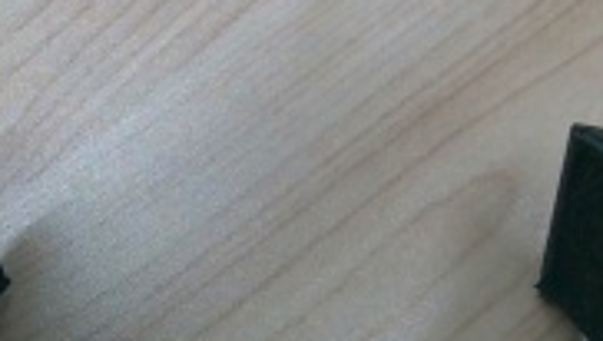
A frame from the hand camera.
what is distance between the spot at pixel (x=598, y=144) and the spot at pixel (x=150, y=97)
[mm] ~65 millimetres.
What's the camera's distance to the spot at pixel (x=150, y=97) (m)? ~0.114 metres.
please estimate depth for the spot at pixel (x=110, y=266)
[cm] ~10.2 centimetres.
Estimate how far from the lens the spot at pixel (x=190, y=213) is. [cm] ~10.7 centimetres.
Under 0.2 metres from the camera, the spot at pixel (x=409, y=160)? Yes.
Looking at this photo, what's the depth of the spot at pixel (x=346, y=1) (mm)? ~127 millimetres.
